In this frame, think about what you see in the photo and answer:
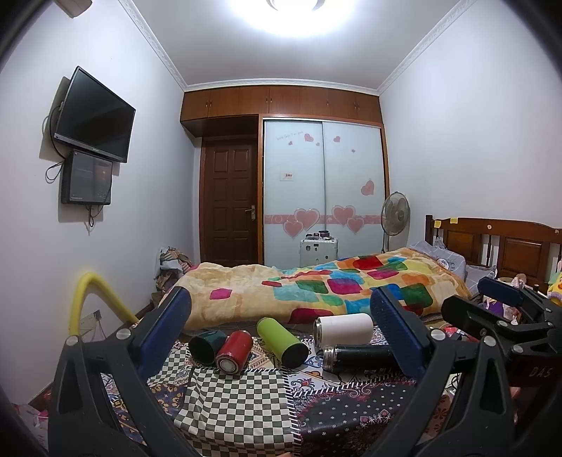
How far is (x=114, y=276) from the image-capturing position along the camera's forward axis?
116.2cm

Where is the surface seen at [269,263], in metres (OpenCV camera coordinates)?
(-0.137, 0.410, 2.403)

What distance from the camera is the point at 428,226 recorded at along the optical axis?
1599mm

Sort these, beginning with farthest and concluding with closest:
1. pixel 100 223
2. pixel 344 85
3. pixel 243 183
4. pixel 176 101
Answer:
1. pixel 243 183
2. pixel 344 85
3. pixel 176 101
4. pixel 100 223

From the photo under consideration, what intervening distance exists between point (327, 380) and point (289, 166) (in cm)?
225.5

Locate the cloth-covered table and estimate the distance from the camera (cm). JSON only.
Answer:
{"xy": [246, 404], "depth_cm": 27.5}

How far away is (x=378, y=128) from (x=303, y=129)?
0.978 m

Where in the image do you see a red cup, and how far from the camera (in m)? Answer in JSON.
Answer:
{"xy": [234, 351], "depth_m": 0.381}

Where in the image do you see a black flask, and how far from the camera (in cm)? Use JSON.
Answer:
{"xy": [362, 357], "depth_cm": 34.0}

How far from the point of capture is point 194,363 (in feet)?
1.262

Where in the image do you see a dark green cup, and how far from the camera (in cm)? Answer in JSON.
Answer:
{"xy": [206, 345], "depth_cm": 41.1}

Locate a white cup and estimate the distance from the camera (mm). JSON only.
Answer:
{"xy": [344, 329], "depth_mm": 440}

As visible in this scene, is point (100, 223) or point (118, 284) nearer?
point (100, 223)

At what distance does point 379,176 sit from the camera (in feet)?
7.813

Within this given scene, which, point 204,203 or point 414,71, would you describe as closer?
point 414,71

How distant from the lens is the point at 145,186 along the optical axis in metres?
1.646

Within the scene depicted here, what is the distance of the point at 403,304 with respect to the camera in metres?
0.814

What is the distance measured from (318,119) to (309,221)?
1216 mm

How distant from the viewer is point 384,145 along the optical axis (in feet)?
7.735

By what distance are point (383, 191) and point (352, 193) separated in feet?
1.353

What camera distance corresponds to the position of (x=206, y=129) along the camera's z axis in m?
2.634

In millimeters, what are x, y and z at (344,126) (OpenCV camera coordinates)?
(765, -1206, 2339)

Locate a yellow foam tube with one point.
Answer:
(77, 298)
